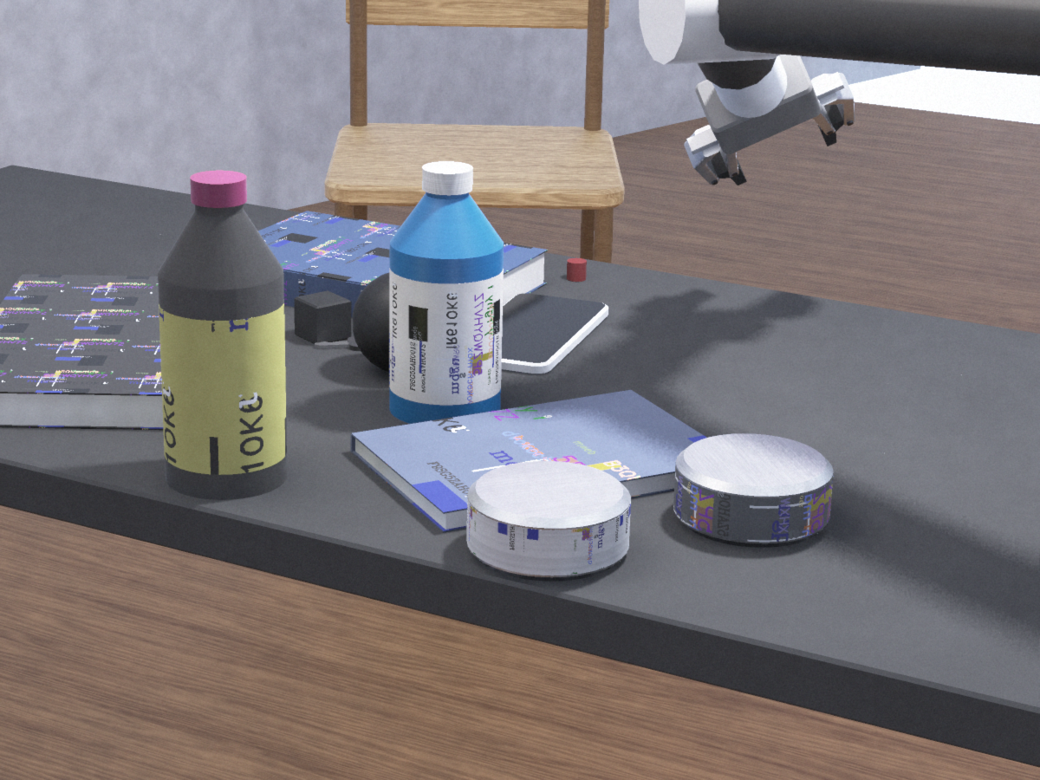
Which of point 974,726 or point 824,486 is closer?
point 974,726

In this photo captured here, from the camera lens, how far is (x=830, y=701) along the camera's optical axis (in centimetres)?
100.5

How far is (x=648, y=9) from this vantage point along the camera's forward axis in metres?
1.25

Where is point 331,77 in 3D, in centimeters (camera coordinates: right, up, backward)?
(-41.7, 69.2, -467.7)

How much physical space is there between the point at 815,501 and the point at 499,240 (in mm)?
269

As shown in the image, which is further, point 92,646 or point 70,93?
point 70,93

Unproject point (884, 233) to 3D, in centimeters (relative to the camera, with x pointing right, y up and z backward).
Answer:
(79.4, 34.1, -460.5)

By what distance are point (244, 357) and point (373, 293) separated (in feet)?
0.69

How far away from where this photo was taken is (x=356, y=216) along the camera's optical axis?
3467 millimetres

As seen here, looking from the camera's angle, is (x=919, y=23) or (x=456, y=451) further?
(x=456, y=451)

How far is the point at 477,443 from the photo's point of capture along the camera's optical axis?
1.22 meters

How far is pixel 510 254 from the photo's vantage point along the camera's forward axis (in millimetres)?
1536

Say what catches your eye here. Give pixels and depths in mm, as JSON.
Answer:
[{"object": "bottle", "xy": [445, 303], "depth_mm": 1247}, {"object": "phone", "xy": [544, 330], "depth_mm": 1429}]

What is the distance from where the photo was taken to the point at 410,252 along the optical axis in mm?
1245

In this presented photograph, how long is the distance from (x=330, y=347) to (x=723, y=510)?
0.39 m

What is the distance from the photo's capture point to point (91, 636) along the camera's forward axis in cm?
270.0

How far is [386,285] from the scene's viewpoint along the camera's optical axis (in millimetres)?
1335

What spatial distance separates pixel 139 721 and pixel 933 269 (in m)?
2.35
